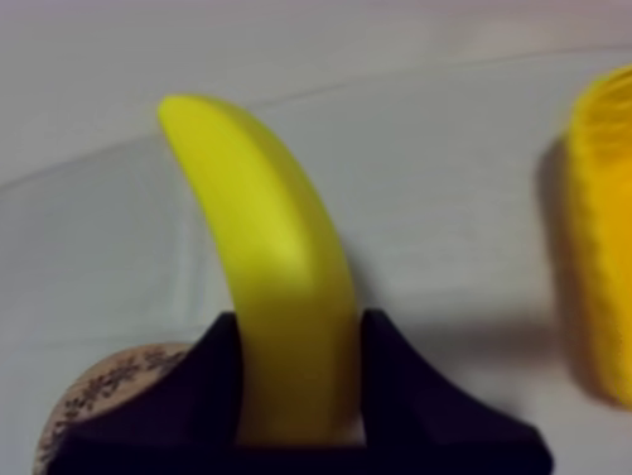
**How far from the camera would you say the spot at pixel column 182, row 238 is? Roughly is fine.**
0.42m

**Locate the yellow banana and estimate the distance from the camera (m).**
column 274, row 267, 0.13m

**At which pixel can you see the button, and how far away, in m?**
This photo doesn't show any button.

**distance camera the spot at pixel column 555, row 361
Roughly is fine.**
0.30m

